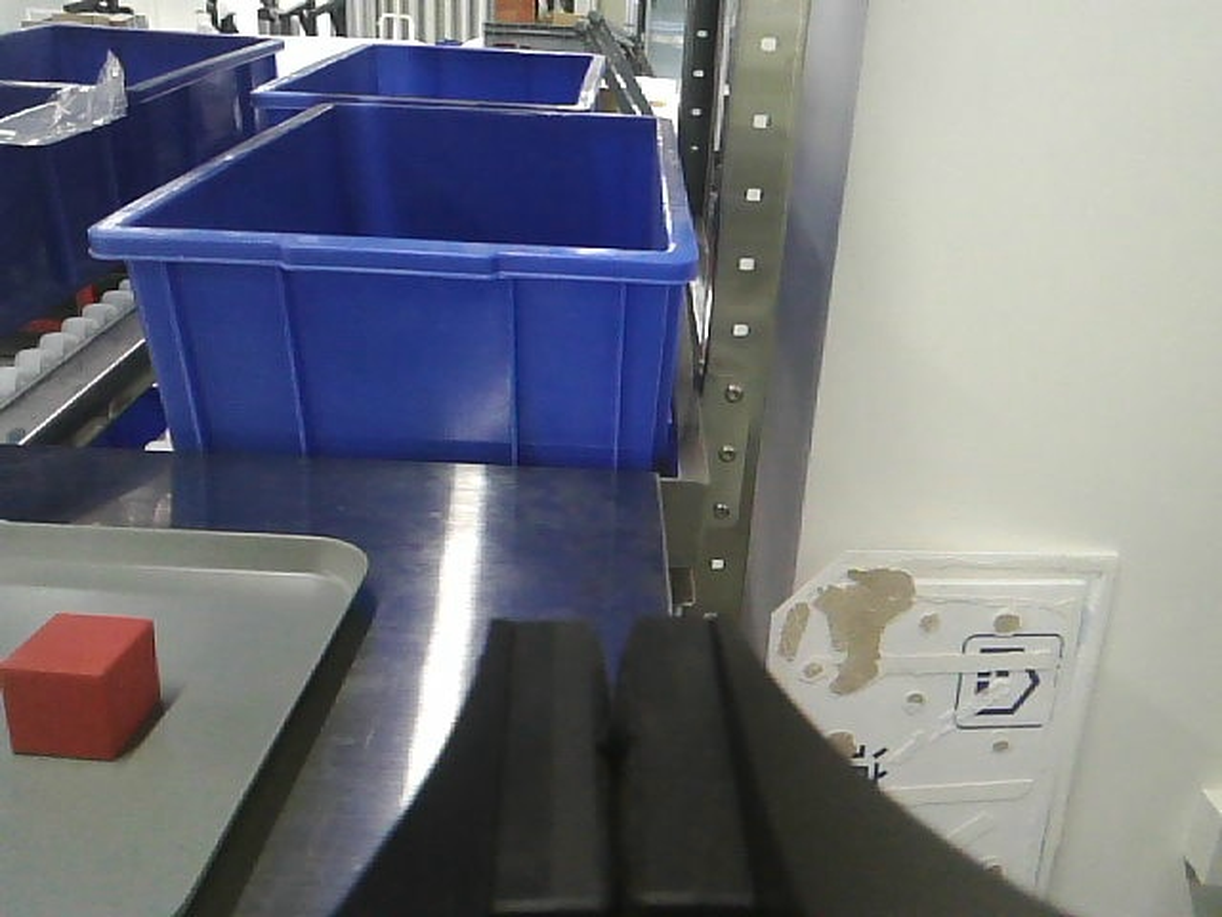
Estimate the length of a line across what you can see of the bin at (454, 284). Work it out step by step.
Actual size ≈ 32.0 cm
Edges: (131, 270), (684, 294)
Apparent size = √((684 - 131)² + (294 - 270)²) = 554 px
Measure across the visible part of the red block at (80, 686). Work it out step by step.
Actual size ≈ 4.8 cm
Edges: (80, 616), (80, 757)
Apparent size = 757 - 616 = 141 px
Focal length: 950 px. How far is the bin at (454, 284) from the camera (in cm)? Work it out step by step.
Distance = focal length × actual size / apparent size = 950 × 32.0 / 554 = 54.9 cm
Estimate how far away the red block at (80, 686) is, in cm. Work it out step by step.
Distance = focal length × actual size / apparent size = 950 × 4.8 / 141 = 32.3 cm
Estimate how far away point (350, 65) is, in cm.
121.6
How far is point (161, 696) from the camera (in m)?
0.36
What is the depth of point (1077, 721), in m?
0.91
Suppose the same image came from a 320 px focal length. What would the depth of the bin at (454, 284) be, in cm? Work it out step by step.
Distance = focal length × actual size / apparent size = 320 × 32.0 / 554 = 18.5 cm
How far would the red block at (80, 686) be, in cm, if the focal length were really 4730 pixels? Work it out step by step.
Distance = focal length × actual size / apparent size = 4730 × 4.8 / 141 = 161.0 cm
